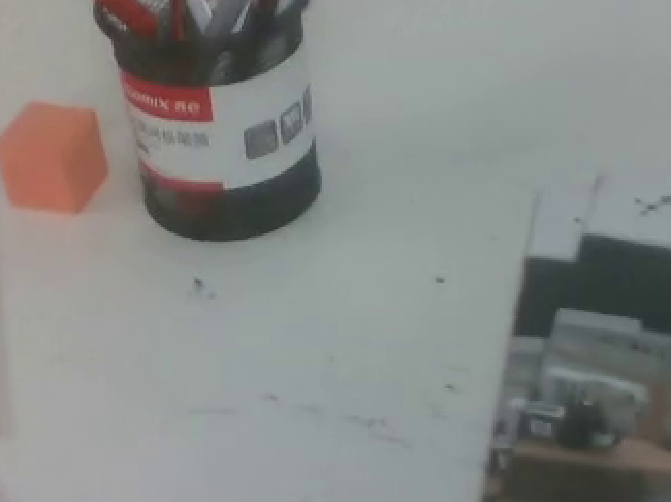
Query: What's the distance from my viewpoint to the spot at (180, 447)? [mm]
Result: 464
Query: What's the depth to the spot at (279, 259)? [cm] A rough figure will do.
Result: 55
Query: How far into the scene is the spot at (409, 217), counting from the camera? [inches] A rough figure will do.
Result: 22
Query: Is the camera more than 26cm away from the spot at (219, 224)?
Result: yep
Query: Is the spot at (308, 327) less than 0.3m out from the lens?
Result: nope
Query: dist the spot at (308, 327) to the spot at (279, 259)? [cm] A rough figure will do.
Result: 5
